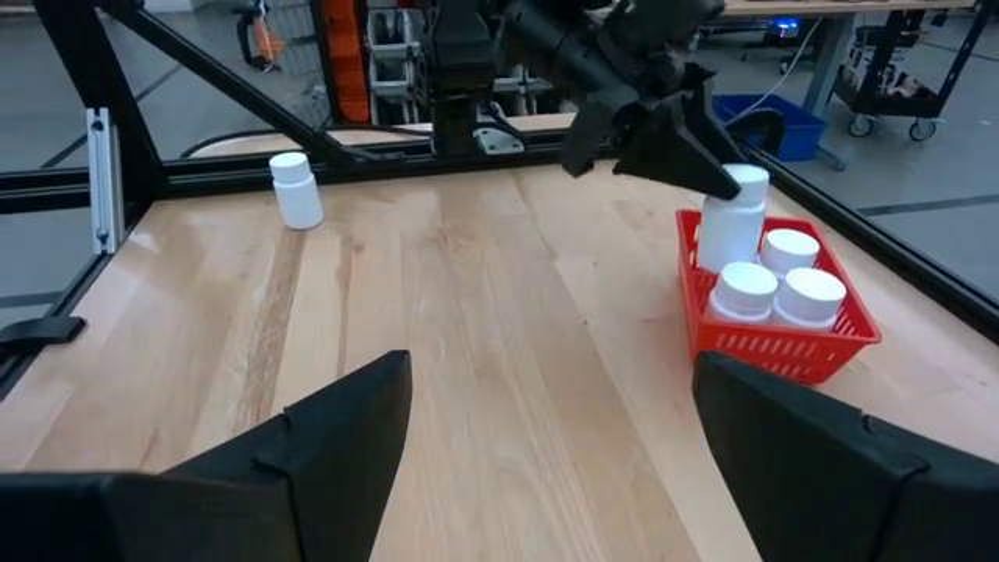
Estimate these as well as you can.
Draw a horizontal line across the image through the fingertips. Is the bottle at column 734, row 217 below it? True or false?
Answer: False
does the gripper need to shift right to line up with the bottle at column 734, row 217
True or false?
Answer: True
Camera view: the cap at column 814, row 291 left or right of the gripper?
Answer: Right
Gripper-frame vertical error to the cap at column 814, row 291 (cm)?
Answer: Down 6.3 centimetres
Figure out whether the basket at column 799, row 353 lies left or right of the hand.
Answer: Right
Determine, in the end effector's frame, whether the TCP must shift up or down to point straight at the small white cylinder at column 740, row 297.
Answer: Down
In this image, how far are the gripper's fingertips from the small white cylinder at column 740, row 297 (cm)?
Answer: 26.7 centimetres
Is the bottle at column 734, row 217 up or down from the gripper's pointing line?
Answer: Down
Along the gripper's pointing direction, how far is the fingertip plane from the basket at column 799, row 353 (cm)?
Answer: 19.7 centimetres
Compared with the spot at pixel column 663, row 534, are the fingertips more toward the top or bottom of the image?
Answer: Top
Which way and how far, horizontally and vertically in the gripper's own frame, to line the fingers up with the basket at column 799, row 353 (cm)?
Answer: Right 18.6 centimetres, then down 10.3 centimetres
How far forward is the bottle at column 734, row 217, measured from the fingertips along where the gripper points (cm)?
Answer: 23.7 centimetres
